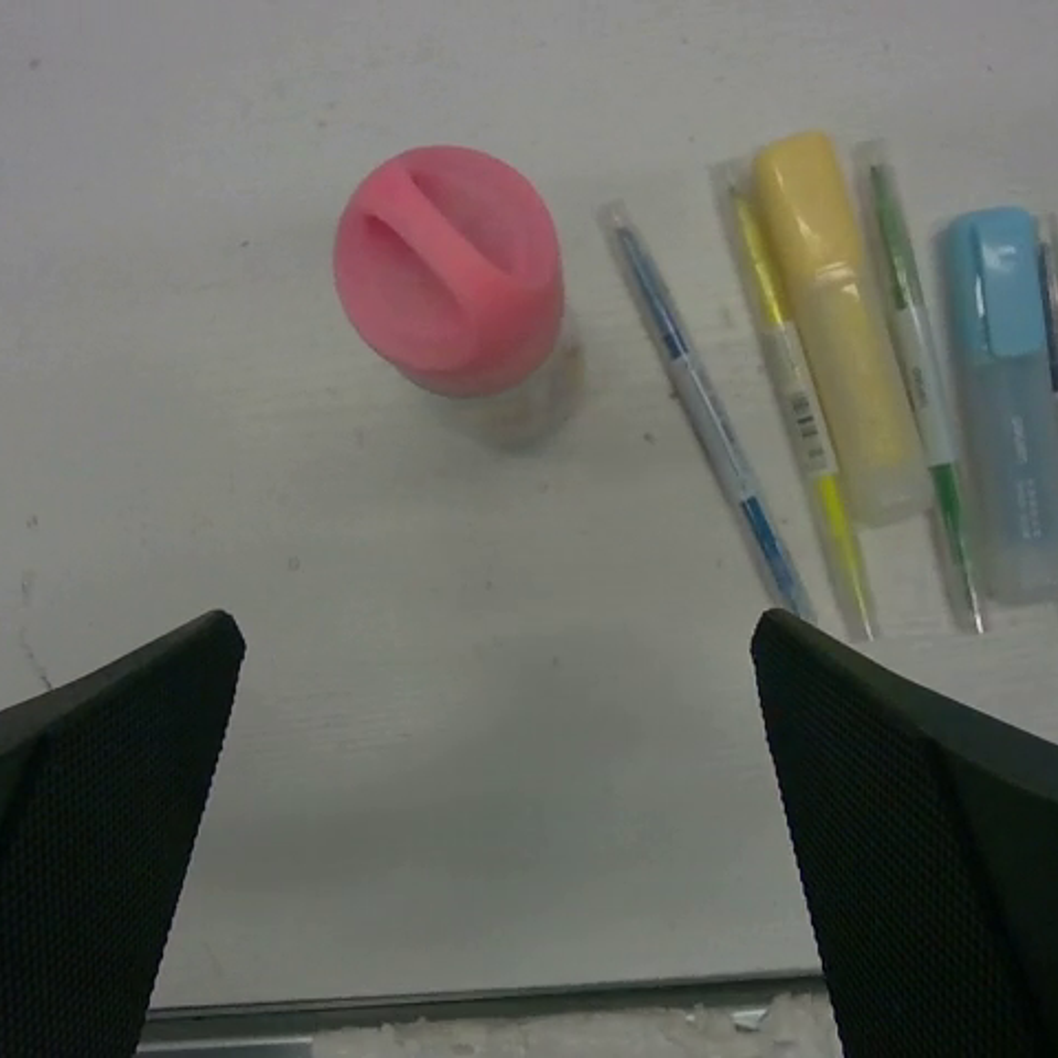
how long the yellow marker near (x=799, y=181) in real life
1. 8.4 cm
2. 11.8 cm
2
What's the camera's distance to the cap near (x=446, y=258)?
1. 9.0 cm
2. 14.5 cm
2
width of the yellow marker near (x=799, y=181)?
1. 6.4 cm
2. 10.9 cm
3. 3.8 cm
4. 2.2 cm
4
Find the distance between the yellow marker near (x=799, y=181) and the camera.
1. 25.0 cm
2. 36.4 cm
1
